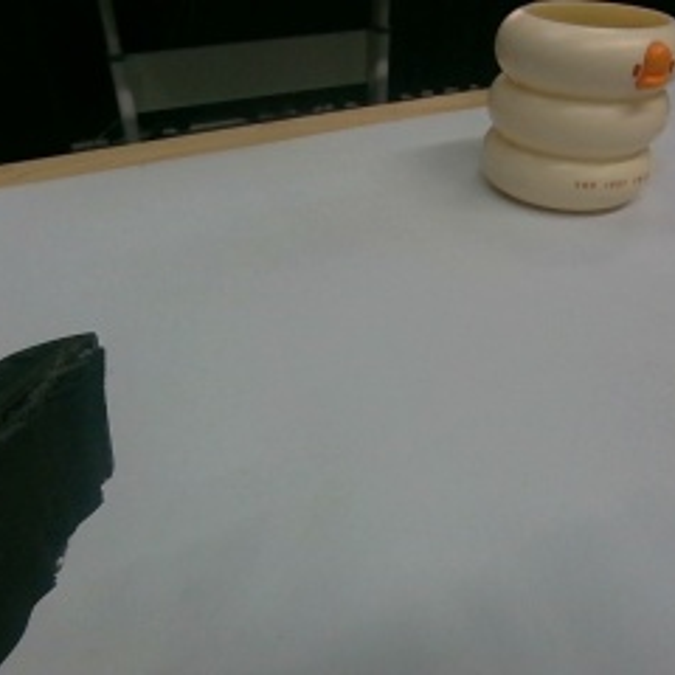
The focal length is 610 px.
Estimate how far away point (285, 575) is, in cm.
17.7
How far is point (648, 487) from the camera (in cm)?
20.3
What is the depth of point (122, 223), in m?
0.344
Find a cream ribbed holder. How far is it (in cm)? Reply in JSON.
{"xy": [589, 54], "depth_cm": 30.5}
